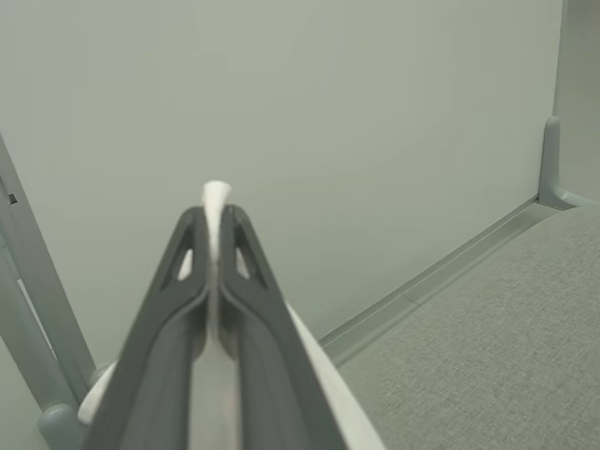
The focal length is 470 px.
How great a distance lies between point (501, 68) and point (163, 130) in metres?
0.609

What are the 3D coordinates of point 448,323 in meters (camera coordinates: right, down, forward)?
(0.107, 0.073, 0.377)

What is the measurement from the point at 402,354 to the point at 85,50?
14.70 inches

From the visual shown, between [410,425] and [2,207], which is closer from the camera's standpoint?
[410,425]

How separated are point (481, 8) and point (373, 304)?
19.15 inches

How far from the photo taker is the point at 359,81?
0.637 m

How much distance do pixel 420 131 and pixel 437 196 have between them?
0.424 feet

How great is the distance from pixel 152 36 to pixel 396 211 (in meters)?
0.479

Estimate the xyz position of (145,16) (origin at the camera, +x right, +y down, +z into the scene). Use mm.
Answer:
(-148, -206, 424)

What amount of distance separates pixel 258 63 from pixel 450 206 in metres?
0.473

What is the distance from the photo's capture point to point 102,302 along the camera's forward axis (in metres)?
0.497

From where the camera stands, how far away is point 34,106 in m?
0.381

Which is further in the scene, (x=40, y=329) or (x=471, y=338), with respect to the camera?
(x=40, y=329)

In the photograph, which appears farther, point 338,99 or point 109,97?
point 338,99

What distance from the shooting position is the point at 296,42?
551mm

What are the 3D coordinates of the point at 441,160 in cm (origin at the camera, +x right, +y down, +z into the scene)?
(22.4, -10.6, 80.7)

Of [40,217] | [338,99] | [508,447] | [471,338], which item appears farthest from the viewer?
[338,99]

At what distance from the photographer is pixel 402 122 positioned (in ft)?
2.361

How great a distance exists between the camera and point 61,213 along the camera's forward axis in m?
0.431

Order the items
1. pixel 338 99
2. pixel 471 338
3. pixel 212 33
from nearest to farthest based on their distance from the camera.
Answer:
pixel 471 338
pixel 212 33
pixel 338 99

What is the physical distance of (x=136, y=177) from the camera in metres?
0.473

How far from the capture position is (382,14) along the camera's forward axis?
2.046 feet

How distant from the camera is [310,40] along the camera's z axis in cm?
56.3
